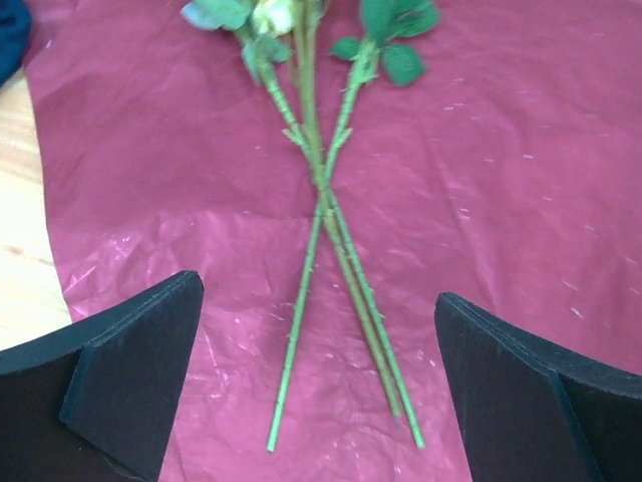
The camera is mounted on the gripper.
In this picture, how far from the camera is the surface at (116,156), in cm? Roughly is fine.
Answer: Approx. 29 cm
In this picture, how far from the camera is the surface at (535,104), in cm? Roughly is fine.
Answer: Approx. 33 cm
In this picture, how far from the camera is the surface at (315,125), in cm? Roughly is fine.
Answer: Approx. 30 cm
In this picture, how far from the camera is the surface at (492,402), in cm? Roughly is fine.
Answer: Approx. 10 cm
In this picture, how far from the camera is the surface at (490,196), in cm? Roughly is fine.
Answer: Approx. 32 cm
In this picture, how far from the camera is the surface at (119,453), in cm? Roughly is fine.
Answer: Approx. 9 cm
